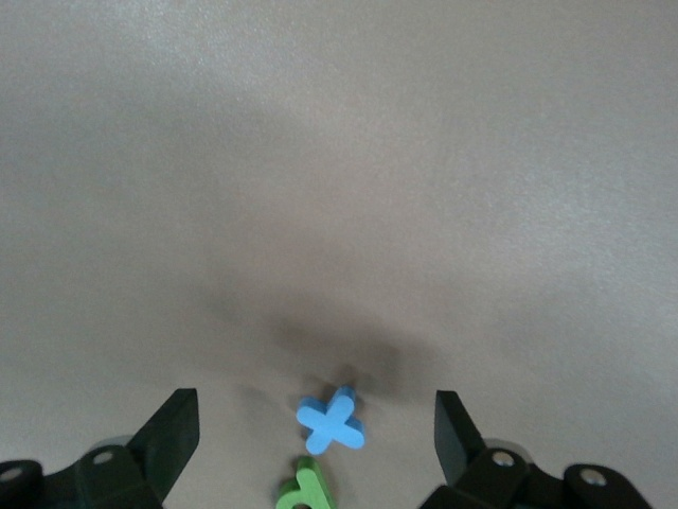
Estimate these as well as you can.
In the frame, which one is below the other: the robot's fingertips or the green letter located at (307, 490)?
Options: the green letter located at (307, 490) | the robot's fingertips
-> the green letter located at (307, 490)
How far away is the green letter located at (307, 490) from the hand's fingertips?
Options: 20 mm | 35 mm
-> 35 mm
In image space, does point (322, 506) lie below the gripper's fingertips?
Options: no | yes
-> yes
